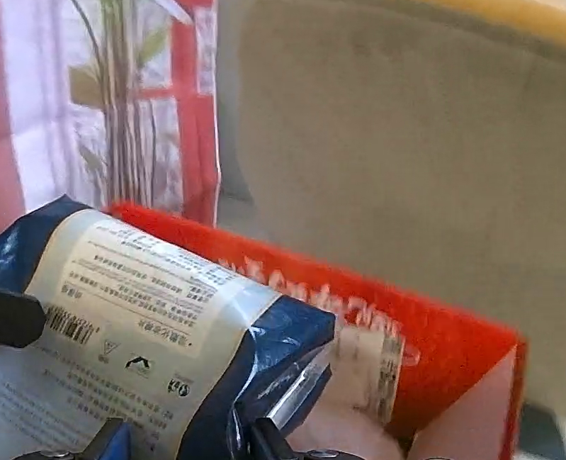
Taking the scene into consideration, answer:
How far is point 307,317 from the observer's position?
0.17m

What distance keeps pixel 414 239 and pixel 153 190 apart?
523mm

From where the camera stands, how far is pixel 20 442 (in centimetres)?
13.9

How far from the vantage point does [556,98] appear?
0.835ft

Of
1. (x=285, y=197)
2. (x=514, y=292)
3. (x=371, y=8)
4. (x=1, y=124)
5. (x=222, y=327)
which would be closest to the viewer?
(x=222, y=327)

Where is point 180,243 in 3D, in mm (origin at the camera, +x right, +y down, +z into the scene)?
(-73, 9, 377)

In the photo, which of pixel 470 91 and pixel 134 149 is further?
pixel 134 149

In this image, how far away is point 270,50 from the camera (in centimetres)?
34.2

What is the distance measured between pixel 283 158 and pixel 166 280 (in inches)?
10.12

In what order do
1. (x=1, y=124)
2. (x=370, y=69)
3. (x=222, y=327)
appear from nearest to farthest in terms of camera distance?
(x=222, y=327), (x=370, y=69), (x=1, y=124)

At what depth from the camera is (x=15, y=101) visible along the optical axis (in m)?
0.55

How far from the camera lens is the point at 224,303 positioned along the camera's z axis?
160 mm

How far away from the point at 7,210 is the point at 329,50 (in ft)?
1.51

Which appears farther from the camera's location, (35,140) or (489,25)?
(35,140)

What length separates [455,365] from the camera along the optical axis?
0.32 m

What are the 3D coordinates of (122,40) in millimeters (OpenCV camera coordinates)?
(-205, -262, 660)

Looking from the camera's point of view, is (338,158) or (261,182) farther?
(261,182)

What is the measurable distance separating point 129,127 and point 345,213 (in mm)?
436

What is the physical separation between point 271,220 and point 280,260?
4.95 inches

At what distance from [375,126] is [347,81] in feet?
0.11

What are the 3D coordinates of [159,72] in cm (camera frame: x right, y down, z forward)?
(-17.3, -23.5, 74.2)

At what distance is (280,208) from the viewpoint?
1.485 feet

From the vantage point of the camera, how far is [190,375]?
0.486 feet
